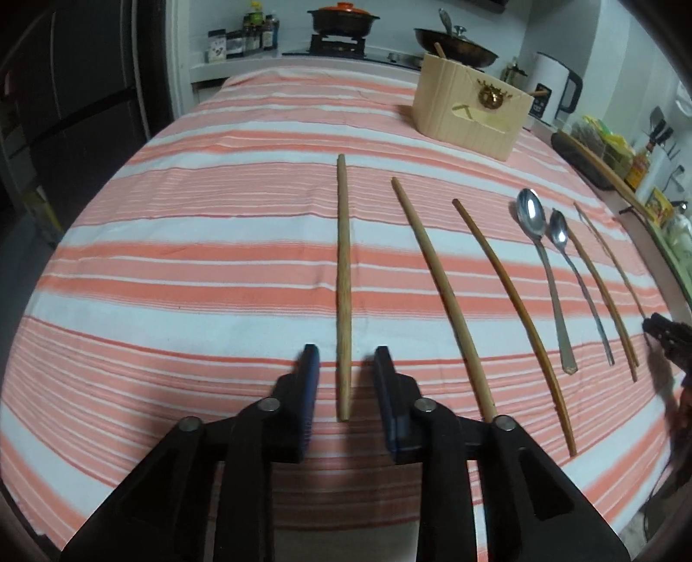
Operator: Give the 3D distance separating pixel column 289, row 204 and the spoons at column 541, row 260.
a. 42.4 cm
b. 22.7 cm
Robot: b.
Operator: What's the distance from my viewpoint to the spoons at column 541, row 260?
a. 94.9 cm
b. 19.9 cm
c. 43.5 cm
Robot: b.
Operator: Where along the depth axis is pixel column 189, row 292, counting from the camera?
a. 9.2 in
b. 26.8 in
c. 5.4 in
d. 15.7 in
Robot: c.
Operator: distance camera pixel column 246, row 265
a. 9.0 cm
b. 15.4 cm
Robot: b.
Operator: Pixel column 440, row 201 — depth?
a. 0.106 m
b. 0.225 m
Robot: b.
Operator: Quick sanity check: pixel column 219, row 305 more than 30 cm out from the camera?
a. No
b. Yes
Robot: a.
